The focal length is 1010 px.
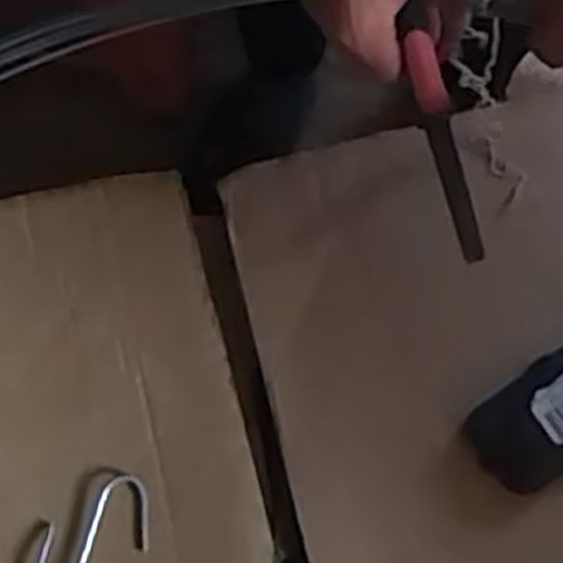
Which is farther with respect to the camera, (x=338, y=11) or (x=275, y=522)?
(x=275, y=522)

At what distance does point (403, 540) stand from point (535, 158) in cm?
22.2

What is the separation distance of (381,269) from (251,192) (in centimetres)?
8.4

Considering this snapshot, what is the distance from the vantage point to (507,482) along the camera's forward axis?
0.531 m

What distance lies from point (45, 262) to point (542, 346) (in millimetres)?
276

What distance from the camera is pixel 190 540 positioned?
0.522 m

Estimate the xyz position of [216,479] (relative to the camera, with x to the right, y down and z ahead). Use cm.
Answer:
(-3.3, 10.2, 53.1)

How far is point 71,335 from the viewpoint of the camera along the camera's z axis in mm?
549

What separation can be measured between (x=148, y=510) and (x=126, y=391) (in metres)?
0.062

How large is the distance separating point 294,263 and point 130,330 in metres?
0.096

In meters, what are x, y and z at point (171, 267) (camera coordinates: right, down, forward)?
(-0.061, -0.008, 0.563)

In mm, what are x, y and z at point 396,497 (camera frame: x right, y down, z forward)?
(59, 111, 526)

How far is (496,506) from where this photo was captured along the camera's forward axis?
52.8 centimetres

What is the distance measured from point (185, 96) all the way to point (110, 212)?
482 millimetres

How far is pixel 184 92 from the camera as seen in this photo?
103.1 cm

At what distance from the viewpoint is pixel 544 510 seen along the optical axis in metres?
0.529

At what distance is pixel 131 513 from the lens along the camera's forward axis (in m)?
0.523

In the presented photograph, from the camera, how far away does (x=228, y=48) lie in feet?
3.364

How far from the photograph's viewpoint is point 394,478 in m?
0.529

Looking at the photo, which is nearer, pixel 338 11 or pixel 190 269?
pixel 338 11
